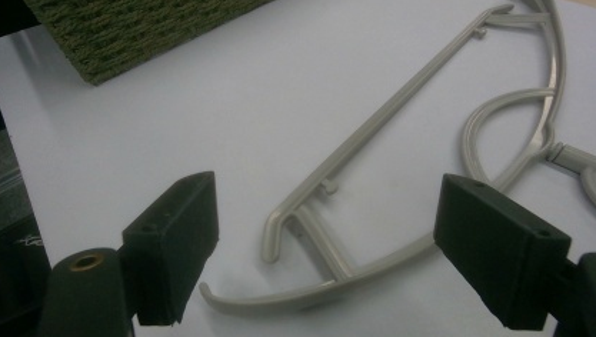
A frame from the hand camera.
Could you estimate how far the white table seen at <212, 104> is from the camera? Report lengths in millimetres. About 266 mm.
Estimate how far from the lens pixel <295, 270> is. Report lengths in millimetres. About 173 mm.
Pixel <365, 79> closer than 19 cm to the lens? No.
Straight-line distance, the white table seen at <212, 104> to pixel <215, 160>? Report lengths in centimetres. About 6.3 cm.
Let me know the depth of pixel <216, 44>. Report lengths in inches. About 12.7 in.
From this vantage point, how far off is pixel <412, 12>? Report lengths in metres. About 0.329 m.
